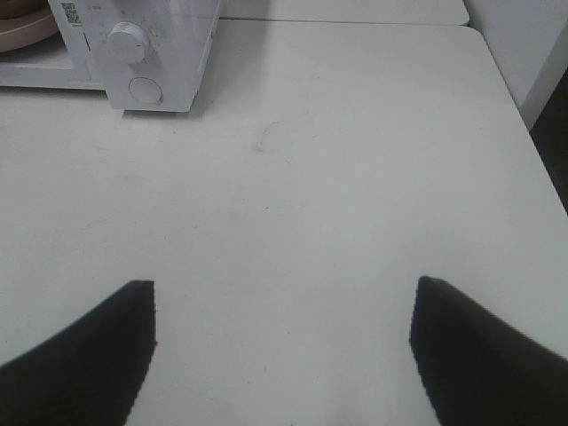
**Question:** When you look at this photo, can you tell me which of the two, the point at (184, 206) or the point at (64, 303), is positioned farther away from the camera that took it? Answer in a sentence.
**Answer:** From the camera's viewpoint, the farther of the point at (184, 206) and the point at (64, 303) is the point at (184, 206).

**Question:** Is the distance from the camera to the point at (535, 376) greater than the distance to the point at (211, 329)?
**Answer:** no

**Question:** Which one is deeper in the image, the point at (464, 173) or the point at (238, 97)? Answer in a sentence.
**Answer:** Of the point at (238, 97) and the point at (464, 173), the more remote from the camera is the point at (238, 97).

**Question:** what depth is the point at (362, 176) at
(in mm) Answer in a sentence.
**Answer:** The point at (362, 176) has a depth from the camera of 482 mm.

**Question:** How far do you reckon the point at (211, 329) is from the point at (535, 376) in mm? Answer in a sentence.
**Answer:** The distance of the point at (211, 329) from the point at (535, 376) is about 325 mm.

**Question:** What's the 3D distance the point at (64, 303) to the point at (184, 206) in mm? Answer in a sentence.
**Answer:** The point at (64, 303) and the point at (184, 206) are 137 mm apart.

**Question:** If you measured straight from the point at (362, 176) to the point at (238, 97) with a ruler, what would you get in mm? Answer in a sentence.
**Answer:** From the point at (362, 176) to the point at (238, 97) it is 196 mm.

